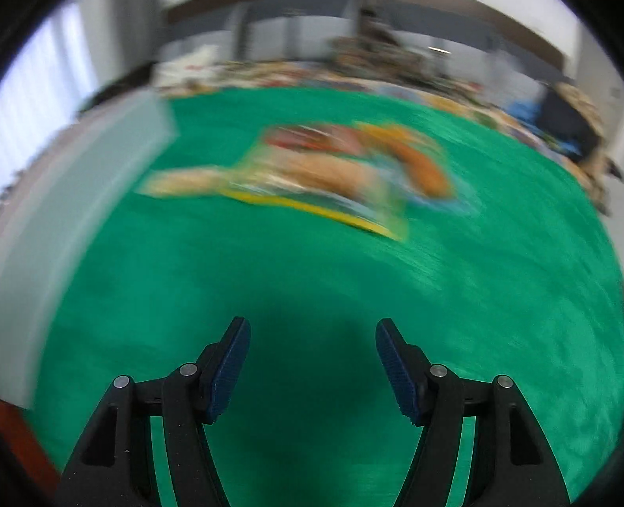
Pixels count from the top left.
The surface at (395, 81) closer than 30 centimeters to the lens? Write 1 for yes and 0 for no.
0

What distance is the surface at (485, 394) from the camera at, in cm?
6.0 centimeters

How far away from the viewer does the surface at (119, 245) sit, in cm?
18.4 centimeters

